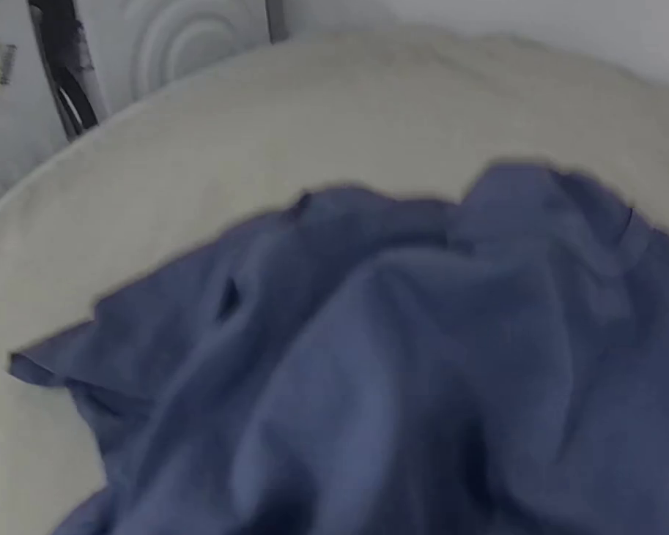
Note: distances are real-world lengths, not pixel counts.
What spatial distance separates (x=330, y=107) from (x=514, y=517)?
1.400ft

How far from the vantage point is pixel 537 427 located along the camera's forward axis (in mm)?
138

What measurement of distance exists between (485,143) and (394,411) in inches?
11.18

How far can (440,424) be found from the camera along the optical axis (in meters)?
0.137

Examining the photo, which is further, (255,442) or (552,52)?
(552,52)

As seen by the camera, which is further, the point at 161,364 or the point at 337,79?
the point at 337,79

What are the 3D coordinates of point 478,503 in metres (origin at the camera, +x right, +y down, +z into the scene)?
(0.048, 0.082, 0.123)

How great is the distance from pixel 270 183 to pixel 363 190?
0.292 feet

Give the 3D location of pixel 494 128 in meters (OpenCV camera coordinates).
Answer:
(0.142, -0.136, 0.364)

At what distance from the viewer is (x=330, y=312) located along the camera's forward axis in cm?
16.5

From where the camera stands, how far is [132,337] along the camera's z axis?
7.92 inches

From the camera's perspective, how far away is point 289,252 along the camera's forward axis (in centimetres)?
20.1

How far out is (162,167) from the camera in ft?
1.289

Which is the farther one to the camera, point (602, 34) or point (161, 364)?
point (602, 34)

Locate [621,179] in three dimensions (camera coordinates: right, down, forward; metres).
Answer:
(0.226, -0.083, 0.283)

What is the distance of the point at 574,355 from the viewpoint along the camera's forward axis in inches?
5.79

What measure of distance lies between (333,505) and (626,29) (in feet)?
3.543

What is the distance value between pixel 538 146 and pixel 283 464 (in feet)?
1.084

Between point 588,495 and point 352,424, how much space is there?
0.094 meters

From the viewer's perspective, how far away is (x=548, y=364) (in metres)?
0.146

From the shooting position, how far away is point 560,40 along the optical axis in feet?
2.679

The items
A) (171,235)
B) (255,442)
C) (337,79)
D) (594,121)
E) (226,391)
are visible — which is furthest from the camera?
(337,79)

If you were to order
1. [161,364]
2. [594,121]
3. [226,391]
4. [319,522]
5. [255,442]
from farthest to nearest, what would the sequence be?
1. [594,121]
2. [161,364]
3. [226,391]
4. [255,442]
5. [319,522]
